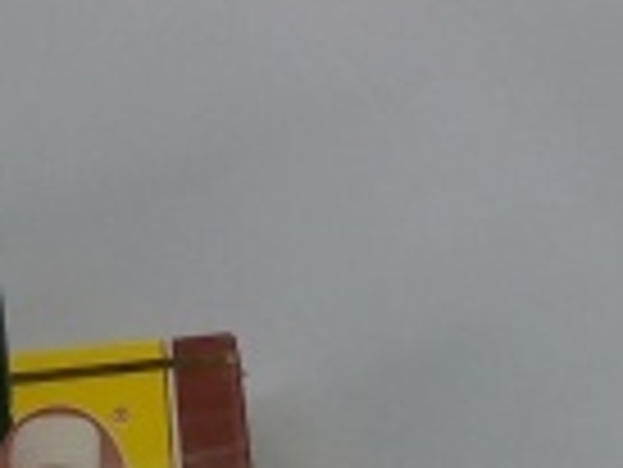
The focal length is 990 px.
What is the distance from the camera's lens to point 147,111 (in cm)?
22.4

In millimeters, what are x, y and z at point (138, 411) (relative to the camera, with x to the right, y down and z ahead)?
(-27, 27, 155)

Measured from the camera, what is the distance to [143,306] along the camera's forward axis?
19.3 cm

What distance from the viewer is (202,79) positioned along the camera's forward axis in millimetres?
232

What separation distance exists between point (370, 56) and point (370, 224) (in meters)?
0.052

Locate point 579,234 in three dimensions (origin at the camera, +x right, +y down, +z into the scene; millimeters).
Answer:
(57, 0, 210)

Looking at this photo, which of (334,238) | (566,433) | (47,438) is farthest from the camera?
(334,238)

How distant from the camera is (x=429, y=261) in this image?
203 mm

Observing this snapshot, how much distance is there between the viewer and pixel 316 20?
0.247 meters

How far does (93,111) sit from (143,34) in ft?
0.093

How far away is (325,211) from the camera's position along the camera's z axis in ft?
0.689

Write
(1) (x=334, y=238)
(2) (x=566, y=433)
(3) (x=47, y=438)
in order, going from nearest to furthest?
1. (3) (x=47, y=438)
2. (2) (x=566, y=433)
3. (1) (x=334, y=238)

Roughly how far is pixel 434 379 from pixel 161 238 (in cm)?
6.2

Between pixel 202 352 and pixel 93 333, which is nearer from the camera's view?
pixel 202 352

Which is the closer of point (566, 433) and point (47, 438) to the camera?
point (47, 438)

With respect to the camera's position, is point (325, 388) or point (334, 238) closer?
point (325, 388)

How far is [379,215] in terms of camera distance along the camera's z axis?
21.0 cm

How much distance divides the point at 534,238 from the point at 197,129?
78mm

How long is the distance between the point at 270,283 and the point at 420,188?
0.041 m

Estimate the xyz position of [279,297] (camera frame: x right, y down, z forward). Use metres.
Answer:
(-0.006, 0.012, 0.196)

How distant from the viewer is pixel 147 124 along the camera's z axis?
221mm

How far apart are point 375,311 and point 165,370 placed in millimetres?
51

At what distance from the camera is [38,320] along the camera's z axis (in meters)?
0.189
